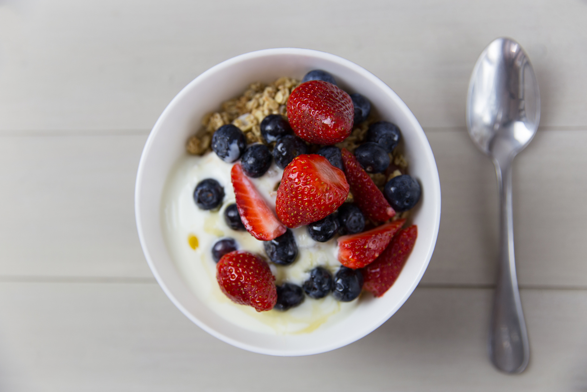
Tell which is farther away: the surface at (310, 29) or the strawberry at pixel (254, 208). surface at (310, 29)
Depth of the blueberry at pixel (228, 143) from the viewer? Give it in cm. 22.0
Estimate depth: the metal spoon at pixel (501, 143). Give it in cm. 26.3
